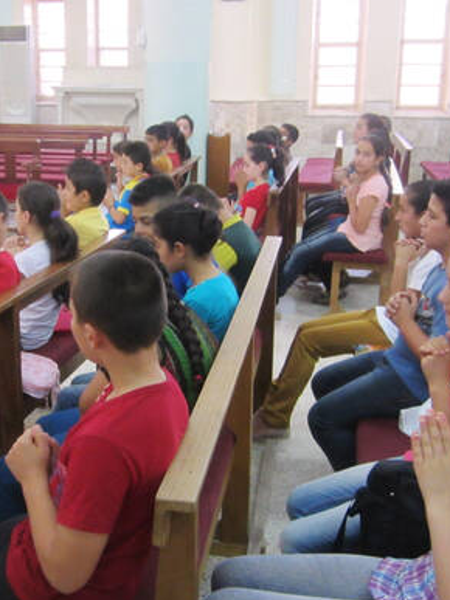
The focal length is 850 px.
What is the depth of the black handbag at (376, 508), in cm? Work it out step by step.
Opposite edges: (382, 460), (382, 557)
Real size: about 21.9 cm
Size in pixels = 557 - 460 = 97 px
Depth = focal length * real size / size in pixels = 850 * 21.9 / 97 = 191.9 cm
